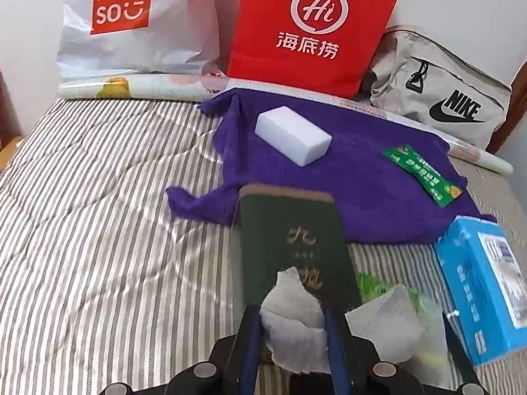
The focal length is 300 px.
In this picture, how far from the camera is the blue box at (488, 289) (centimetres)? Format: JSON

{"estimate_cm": 24.1}

